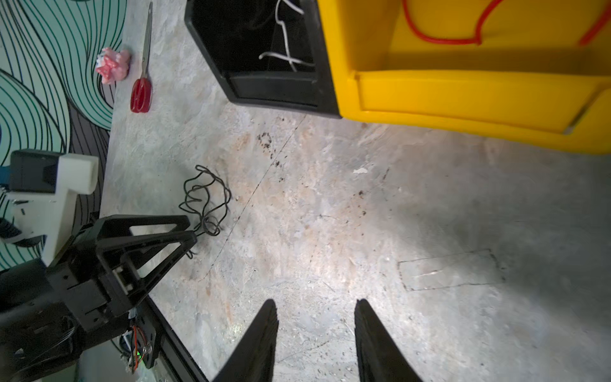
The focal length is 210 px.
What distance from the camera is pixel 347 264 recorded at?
0.170 meters

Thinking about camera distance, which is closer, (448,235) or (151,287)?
(448,235)

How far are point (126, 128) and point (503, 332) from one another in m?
0.591

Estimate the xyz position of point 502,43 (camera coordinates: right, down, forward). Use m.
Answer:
(0.105, -0.076, 0.120)

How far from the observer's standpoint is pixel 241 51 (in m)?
0.193

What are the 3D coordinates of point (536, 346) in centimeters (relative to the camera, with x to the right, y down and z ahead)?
(11.7, 7.8, 11.3)

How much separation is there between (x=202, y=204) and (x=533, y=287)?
12.24 inches

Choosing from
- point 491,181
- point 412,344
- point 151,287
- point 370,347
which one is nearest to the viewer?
point 370,347

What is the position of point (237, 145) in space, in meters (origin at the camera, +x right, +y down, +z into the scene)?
(-0.088, -0.045, 0.245)

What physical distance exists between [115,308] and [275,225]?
0.163m

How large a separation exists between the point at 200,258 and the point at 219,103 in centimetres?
18.5

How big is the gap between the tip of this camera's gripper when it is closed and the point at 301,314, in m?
0.114

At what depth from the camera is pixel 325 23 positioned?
0.104 meters

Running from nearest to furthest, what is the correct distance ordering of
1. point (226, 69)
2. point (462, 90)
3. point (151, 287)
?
point (462, 90) < point (226, 69) < point (151, 287)

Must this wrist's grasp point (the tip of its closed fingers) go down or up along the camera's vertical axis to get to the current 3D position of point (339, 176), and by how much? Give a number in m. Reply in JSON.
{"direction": "up", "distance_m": 0.059}

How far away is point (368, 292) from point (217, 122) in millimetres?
243

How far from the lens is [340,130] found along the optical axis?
0.176 meters

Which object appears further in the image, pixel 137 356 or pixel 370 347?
pixel 137 356

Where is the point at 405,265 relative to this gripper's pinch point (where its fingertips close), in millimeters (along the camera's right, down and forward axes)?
(64, 0, 53)

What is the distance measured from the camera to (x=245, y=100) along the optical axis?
7.47 inches

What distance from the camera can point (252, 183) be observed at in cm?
23.0

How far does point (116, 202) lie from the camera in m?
0.443

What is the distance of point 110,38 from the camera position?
0.472m

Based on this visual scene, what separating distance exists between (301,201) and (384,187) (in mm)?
74

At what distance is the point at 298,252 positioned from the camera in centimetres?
19.5

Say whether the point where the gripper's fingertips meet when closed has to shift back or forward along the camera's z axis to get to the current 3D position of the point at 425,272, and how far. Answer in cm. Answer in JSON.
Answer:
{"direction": "forward", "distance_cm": 4.7}

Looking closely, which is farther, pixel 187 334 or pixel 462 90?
pixel 187 334
